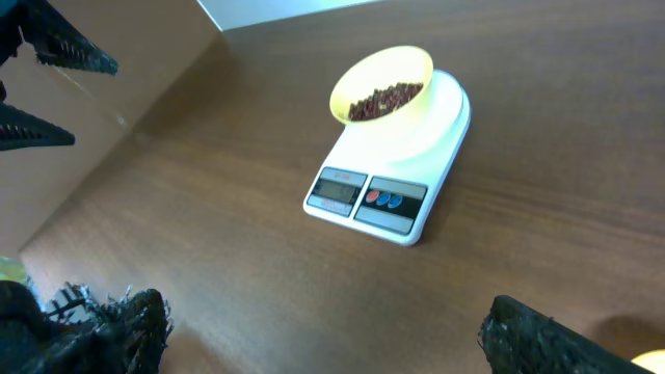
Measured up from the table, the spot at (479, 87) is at 0.0 cm.
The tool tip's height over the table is 21.6 cm.
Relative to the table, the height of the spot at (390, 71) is 6.3 cm.
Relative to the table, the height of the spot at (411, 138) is 3.9 cm.
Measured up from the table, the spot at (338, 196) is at 1.9 cm.
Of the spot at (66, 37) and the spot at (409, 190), the spot at (66, 37) is higher.
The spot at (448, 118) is 3.8 cm above the table.
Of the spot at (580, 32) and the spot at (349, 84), the spot at (349, 84) is higher.
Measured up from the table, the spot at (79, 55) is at 25.9 cm.
